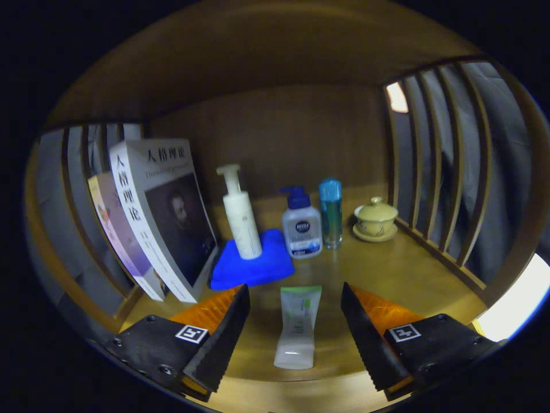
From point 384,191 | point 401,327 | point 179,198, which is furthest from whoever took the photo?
point 384,191

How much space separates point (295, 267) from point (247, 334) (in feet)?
0.497

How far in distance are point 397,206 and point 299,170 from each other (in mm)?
241

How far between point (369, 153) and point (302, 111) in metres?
0.173

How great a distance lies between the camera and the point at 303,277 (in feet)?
0.859

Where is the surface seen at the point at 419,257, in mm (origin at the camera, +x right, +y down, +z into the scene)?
(236, 97, 232)

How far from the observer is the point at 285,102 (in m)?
0.315

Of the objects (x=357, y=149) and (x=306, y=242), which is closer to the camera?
(x=306, y=242)

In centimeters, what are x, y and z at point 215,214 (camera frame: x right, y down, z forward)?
(-13.1, 2.0, 39.9)

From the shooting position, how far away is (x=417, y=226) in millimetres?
290

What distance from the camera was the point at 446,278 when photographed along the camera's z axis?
0.539 ft

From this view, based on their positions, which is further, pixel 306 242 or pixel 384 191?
pixel 384 191

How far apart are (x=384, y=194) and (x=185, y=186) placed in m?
0.412

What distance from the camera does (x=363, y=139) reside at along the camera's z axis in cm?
33.9

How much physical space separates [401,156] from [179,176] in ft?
1.372

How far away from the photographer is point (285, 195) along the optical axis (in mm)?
388

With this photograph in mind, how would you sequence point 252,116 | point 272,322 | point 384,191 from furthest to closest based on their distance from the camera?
point 384,191, point 252,116, point 272,322

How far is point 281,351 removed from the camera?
130mm

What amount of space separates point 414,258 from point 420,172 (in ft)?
0.566

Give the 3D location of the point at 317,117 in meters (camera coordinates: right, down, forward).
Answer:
(0.078, -0.202, 0.326)

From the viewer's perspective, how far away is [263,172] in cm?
37.0

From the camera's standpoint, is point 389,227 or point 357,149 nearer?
point 389,227

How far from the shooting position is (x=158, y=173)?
212 mm
